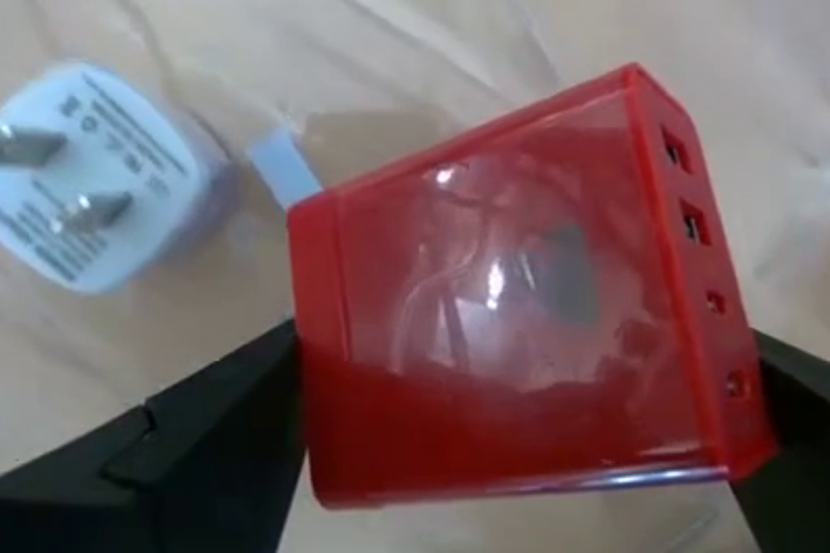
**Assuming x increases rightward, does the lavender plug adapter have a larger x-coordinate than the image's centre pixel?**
No

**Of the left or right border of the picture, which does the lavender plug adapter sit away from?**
Right

